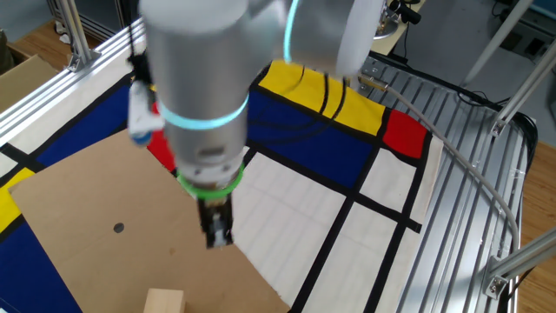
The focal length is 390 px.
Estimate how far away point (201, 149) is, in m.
0.442
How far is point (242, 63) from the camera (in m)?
0.388
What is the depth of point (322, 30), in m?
0.405
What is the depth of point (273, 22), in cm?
39.7
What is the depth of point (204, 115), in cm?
40.2
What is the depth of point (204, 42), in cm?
33.8
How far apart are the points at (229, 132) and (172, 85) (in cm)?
8.9
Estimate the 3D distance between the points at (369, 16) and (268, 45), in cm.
10.7
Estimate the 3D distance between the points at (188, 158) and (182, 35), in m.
0.167
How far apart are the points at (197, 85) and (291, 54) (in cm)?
12.0
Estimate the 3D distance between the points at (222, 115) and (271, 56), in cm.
9.5
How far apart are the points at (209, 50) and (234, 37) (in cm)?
2.7
